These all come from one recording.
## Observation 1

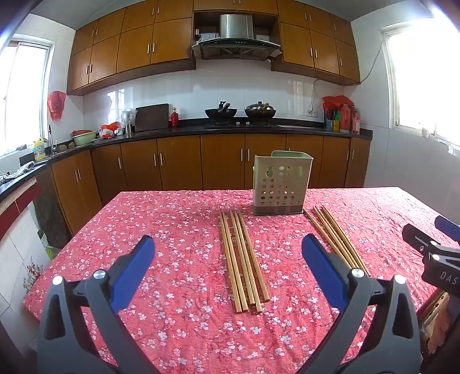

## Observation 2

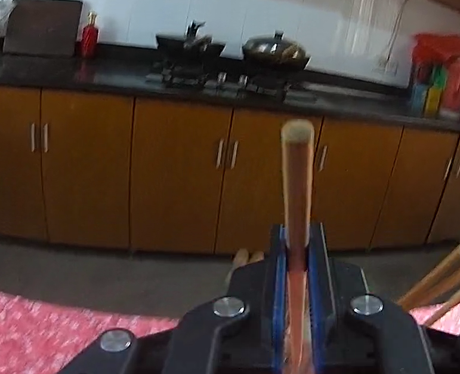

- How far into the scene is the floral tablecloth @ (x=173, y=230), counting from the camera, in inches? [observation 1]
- 13.8 inches.
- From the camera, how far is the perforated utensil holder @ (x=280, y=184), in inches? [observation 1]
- 15.0 inches.
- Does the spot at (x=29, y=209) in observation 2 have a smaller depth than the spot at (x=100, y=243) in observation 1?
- No.
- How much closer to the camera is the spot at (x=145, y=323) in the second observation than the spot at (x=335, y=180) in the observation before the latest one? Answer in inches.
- 46.8 inches.
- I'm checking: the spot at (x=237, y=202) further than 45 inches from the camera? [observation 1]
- No.
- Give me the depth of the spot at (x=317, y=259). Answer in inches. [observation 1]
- 3.3 inches.
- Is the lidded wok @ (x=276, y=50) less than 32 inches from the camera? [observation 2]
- No.
